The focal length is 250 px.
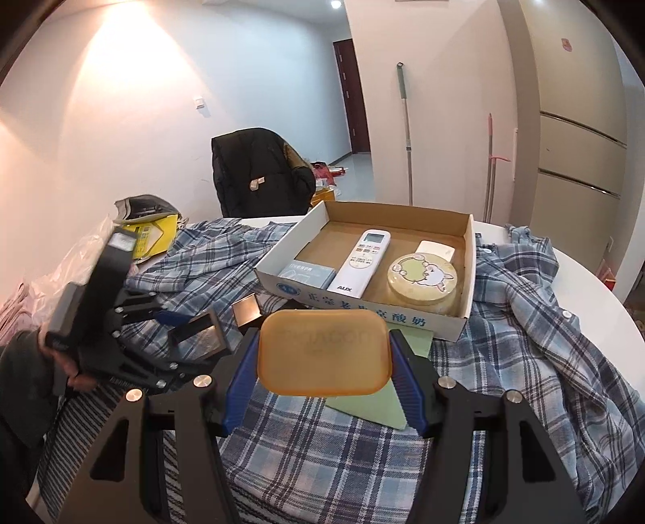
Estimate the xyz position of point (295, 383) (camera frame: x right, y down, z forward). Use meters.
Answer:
(-0.011, 0.050, 0.099)

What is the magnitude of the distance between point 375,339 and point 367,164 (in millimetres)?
3773

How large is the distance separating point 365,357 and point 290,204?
145.5cm

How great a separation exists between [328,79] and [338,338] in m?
4.245

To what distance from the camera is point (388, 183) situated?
1.554 metres

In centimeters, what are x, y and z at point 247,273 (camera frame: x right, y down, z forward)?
(-10.9, 0.7, 35.7)

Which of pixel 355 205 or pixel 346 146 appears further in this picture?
pixel 346 146

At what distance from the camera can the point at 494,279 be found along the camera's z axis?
0.227 meters

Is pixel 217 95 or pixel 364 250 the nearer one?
pixel 364 250

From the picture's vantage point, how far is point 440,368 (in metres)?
0.191

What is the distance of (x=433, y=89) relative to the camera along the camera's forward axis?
3.394 feet

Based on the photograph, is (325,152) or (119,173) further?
(325,152)

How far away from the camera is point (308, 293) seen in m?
0.265

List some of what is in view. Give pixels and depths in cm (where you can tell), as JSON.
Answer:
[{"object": "cardboard box", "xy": [388, 317]}, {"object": "round yellow tin", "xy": [422, 278], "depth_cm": 21.6}, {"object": "jacket-draped chair", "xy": [262, 173], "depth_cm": 138.3}, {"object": "orange rounded case", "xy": [325, 353], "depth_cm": 10.5}, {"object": "white block", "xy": [436, 250]}, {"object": "plaid shirt", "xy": [544, 343]}]

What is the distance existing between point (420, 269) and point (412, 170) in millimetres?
1418

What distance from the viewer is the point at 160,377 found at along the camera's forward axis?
0.162 meters

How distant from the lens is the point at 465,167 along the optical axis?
122.0cm

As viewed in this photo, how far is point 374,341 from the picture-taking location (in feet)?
0.350
